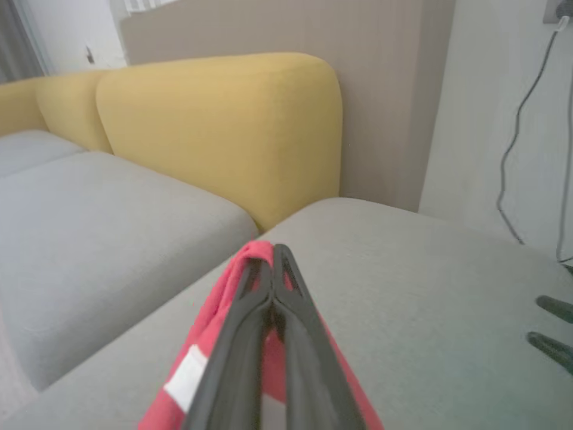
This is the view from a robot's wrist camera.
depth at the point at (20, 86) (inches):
77.8
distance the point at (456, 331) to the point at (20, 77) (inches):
152.7
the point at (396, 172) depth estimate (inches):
33.9
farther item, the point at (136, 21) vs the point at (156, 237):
point at (136, 21)
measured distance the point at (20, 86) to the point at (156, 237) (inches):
91.5
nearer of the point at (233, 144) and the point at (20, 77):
point at (233, 144)
